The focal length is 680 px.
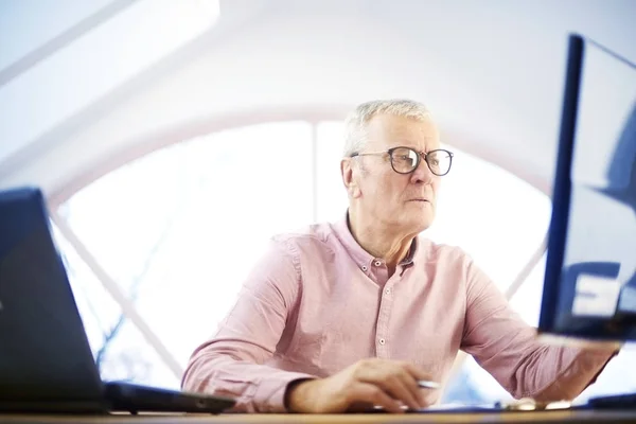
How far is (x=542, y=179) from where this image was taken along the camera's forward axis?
407cm

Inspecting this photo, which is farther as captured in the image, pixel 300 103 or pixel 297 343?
pixel 300 103

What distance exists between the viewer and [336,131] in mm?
4242

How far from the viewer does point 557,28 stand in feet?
11.4

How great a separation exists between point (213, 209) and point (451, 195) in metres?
1.48

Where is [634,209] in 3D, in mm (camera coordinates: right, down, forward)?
(393, -3, 840)

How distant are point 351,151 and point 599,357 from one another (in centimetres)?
101

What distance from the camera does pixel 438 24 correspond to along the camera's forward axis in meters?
3.74

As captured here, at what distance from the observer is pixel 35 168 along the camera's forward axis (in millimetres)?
3600

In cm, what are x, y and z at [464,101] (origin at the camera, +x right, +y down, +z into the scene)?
(86, -65, 398)

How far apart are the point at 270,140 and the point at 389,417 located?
140 inches

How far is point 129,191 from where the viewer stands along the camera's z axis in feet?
13.6

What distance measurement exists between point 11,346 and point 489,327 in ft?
3.84

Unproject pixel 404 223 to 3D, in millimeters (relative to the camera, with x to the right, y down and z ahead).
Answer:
(227, 29, 1781)

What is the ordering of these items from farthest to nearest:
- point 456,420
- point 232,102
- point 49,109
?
point 232,102 > point 49,109 > point 456,420

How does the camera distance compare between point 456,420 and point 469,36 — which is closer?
point 456,420

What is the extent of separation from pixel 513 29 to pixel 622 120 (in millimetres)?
2901

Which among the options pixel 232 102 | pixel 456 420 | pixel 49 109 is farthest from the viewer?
pixel 232 102

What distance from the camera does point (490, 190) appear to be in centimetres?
420

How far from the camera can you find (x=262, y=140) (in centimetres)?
429

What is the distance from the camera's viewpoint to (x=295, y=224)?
4.27 m

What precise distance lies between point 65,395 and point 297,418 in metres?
0.29
